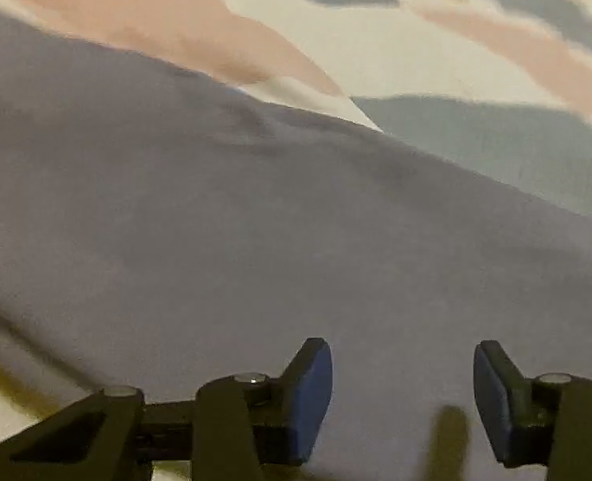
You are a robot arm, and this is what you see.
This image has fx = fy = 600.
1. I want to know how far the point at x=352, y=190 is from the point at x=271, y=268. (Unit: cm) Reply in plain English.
I get 4.8 centimeters.
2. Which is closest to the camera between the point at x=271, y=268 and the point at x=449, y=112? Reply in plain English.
The point at x=271, y=268 is closer to the camera.
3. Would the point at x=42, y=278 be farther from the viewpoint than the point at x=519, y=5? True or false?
False
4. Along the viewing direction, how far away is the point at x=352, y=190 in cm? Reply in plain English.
22.1 centimeters from the camera.
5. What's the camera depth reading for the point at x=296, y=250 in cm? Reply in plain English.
About 20.0 centimeters from the camera.
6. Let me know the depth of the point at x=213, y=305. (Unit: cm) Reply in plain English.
18.1 centimeters.
